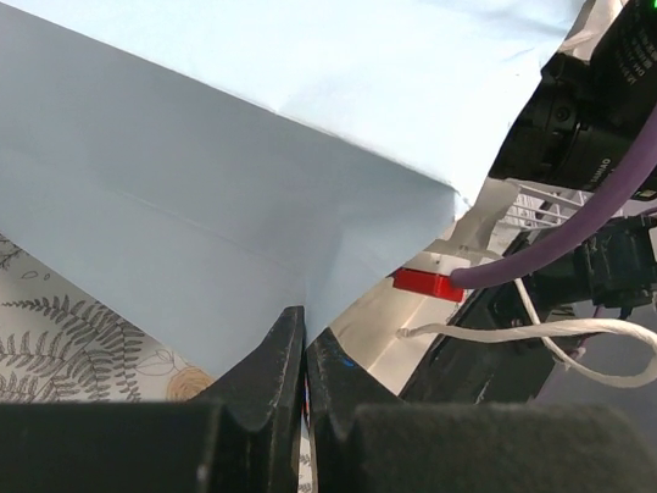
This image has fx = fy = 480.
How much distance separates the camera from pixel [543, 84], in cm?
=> about 20.4 cm
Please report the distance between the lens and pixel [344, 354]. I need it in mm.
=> about 103 mm
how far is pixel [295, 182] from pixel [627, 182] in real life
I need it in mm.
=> about 91 mm
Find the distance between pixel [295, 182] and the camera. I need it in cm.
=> about 12.5 cm
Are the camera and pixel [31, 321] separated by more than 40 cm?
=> no
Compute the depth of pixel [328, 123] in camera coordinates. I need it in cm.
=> about 11.5 cm
